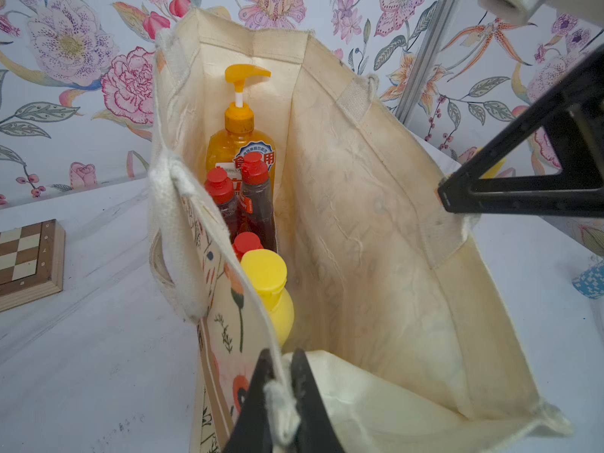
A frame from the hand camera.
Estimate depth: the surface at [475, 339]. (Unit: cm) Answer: 14.4 cm.
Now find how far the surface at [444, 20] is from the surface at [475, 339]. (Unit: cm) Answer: 85.3 cm.
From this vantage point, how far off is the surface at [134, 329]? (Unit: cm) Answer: 33.6 cm.
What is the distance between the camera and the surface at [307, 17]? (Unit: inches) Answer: 21.6 in.
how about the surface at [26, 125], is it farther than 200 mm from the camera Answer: Yep.
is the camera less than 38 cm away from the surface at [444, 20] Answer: Nope.
